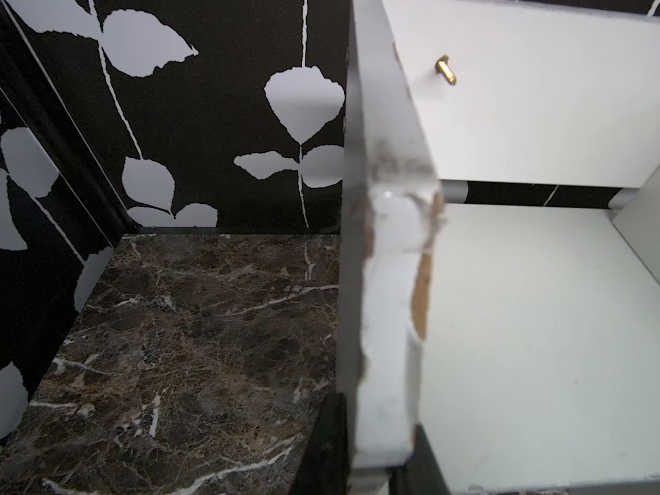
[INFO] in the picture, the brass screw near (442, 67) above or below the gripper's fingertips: above
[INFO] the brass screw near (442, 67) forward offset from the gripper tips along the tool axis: 0.088 metres
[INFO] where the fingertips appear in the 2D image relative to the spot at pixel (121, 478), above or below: above
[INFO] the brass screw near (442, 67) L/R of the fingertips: right
